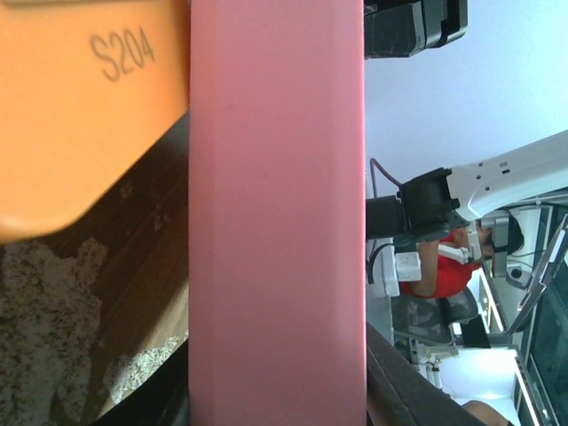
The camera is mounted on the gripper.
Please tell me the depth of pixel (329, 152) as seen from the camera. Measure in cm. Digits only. 6.5
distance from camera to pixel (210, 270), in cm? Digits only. 6.3
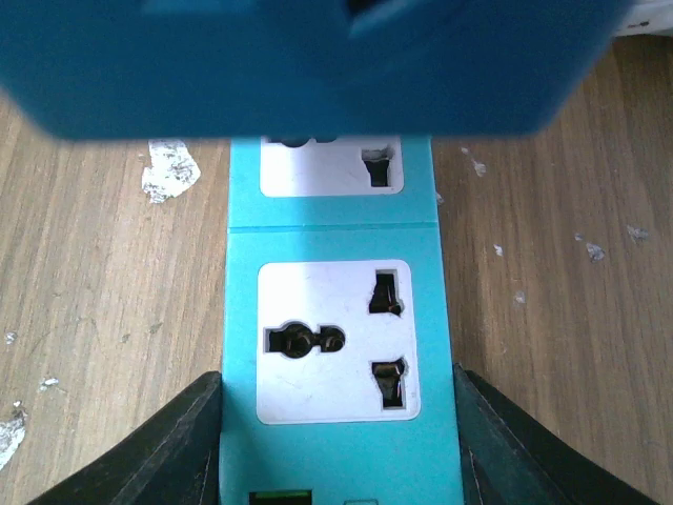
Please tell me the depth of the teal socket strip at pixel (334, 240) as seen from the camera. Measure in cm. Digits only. 8.9
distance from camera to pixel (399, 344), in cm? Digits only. 8.6
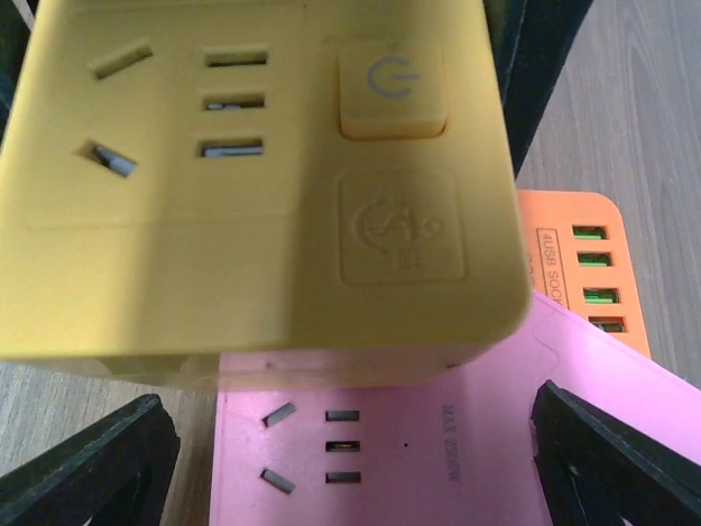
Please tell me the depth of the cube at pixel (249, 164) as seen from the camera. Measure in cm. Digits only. 4.7
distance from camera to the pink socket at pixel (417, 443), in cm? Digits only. 9.4
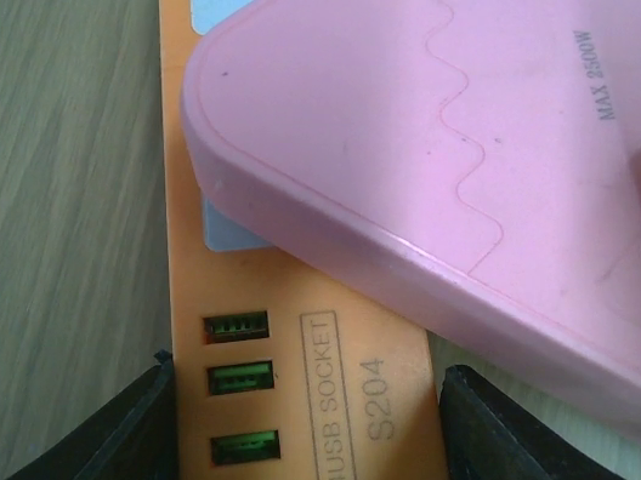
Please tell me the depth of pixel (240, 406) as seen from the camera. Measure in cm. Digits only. 8.8
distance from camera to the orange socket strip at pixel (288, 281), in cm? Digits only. 9.4
